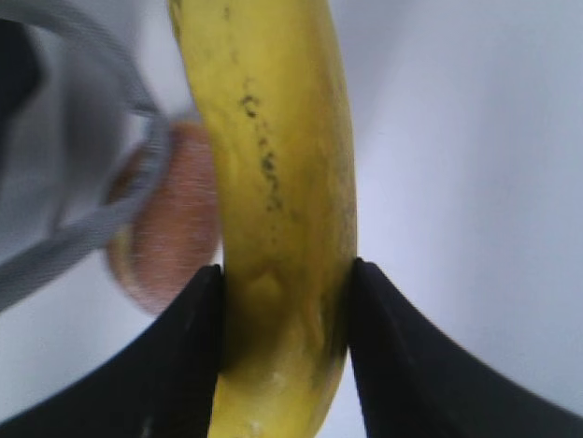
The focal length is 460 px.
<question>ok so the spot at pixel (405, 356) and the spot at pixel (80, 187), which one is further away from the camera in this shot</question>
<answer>the spot at pixel (80, 187)</answer>
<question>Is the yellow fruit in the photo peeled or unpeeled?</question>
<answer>Unpeeled</answer>
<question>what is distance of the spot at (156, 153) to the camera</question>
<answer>roughly 22.7 centimetres</answer>
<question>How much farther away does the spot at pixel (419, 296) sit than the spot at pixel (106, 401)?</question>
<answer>roughly 22.4 centimetres</answer>
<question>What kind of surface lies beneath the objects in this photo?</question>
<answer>They are over a plain, pale white or light grey surface.</answer>
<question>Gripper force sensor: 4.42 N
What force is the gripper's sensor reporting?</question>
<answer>4.42 N</answer>
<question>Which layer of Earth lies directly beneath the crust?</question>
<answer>The mantle</answer>
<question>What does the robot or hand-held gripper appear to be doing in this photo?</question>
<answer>It seems to be gripping a banana, perhaps to pick it up or move it.</answer>
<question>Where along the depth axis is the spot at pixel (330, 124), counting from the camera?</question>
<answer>roughly 9.5 centimetres</answer>
